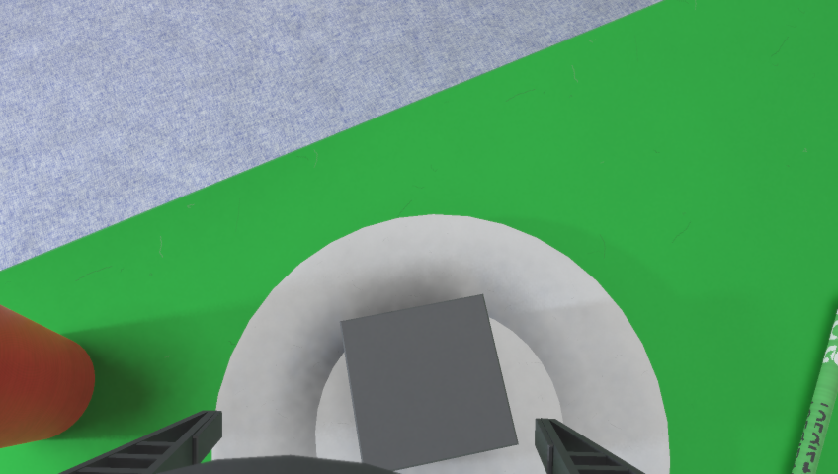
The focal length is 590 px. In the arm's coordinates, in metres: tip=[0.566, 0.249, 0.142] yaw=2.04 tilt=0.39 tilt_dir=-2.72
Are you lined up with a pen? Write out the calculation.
Pen: at (819, 410)
Where the gripper would land: (392, 428)
Gap right in the picture ≈ 0.214 m
Gap up in the picture ≈ 0.015 m
Picture right, in the arm's axes = (cos(yaw), sin(yaw)) = (cos(2.04), sin(2.04)) = (-0.452, 0.892)
Picture up, in the arm's axes = (-sin(yaw), cos(yaw)) = (-0.892, -0.452)
Move = gap right * picture right + gap up * picture up = 0.214 * (-0.452, 0.892) + 0.015 * (-0.892, -0.452) = (-0.110, 0.184) m
Goal = tip + move = (0.566, 0.249) + (-0.110, 0.184) = (0.456, 0.433) m
Distance to move = sqrt((-0.110)^2 + 0.184^2) = 0.214 m
Lined up (within 0.02 m)? 0.214 >= 0.02, so no
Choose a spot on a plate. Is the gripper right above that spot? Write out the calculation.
Plate: at (428, 262)
Where the gripper would land: (392, 428)
Gap right in the picture ≈ 0.014 m
Gap up in the picture ≈ 0.086 m
Picture right, in the arm's axes = (cos(yaw), sin(yaw)) = (cos(2.04), sin(2.04)) = (-0.452, 0.892)
Picture up, in the arm's axes = (-sin(yaw), cos(yaw)) = (-0.892, -0.452)
Move = gap right * picture right + gap up * picture up = 0.014 * (-0.452, 0.892) + 0.086 * (-0.892, -0.452) = (-0.083, -0.026) m
Goal = tip + move = (0.566, 0.249) + (-0.083, -0.026) = (0.483, 0.223) m
Distance to move = sqrt((-0.083)^2 + (-0.026)^2) = 0.087 m
Lined up (within 0.02 m)? 0.087 >= 0.02, so no
